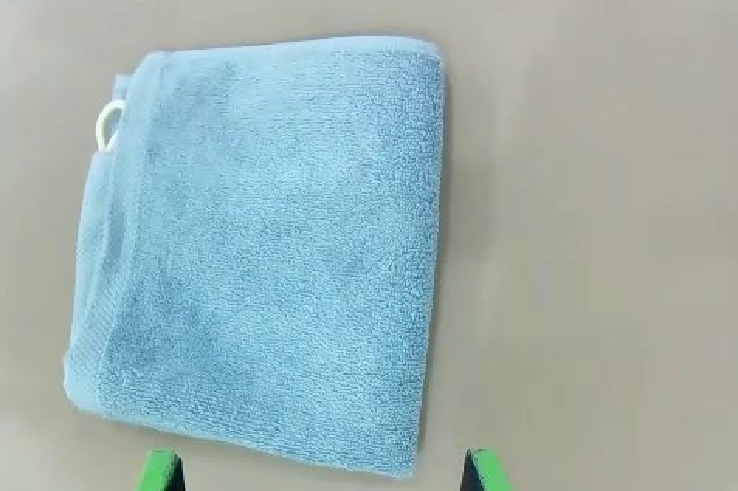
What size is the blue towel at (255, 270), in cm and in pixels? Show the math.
Actual span ≈ 20.2 cm
Edge pixels: (237, 442), (279, 44)
Apparent span = √((279 - 237)² + (442 - 44)²) = 400 px
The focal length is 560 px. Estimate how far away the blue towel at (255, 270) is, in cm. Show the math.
Distance from the camera = focal length · actual span / apparent span = 560 · 20.2 / 400 = 28.3 cm
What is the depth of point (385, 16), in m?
0.23
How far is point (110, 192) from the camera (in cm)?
28.8
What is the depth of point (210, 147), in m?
0.27
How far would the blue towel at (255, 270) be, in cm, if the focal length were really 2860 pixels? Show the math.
Distance from the camera = focal length · actual span / apparent span = 2860 · 20.2 / 400 = 144.4 cm
